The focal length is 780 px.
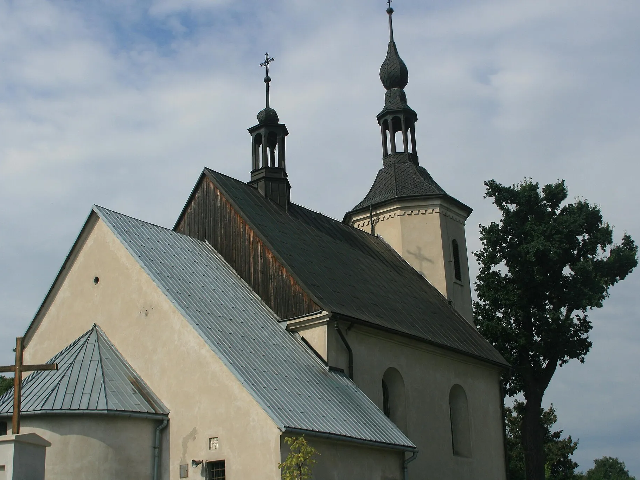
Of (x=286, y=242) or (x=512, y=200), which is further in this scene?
(x=512, y=200)

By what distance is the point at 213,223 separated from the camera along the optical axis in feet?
67.7

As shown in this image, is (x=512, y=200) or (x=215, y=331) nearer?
(x=215, y=331)

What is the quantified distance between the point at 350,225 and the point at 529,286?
6.92 meters

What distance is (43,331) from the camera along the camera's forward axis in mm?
18264

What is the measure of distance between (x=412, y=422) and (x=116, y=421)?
796 cm

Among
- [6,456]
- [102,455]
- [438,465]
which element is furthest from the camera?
[438,465]

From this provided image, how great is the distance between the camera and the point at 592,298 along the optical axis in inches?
1087

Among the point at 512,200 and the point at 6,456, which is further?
the point at 512,200

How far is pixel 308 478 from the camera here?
13256mm

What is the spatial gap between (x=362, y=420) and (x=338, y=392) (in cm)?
85

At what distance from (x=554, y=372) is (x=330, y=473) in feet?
55.4

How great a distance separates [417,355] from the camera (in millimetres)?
20227

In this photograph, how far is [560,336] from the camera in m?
27.8

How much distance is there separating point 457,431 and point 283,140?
986 cm

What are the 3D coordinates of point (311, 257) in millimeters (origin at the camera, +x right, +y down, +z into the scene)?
(-235, 469, 20374)

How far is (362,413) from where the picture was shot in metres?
15.8

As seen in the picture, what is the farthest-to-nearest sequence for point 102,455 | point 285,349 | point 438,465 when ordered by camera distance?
1. point 438,465
2. point 285,349
3. point 102,455

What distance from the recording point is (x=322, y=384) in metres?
15.9

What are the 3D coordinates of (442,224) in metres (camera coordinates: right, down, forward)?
(4.37, -0.55, 27.90)

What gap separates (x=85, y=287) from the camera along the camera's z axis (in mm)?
17657

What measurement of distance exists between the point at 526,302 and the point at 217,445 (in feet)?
57.7

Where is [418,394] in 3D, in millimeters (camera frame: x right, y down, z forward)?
(2515, 3932, 19852)
